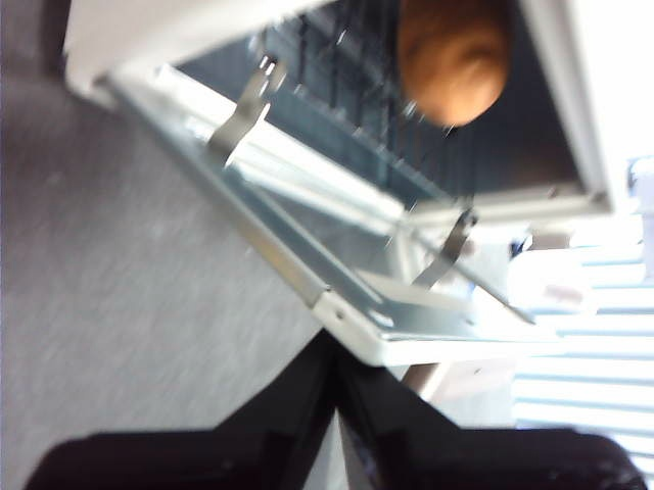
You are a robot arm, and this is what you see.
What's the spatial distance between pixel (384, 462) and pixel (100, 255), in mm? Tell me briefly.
About 199 mm apart.

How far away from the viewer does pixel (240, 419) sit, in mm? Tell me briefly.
Around 82 mm.

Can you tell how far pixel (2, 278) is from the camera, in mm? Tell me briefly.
Close to 188 mm.

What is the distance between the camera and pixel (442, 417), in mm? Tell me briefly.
Close to 82 mm.

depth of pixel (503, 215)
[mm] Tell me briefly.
Close to 359 mm.

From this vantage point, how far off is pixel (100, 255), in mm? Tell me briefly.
223 mm or so.

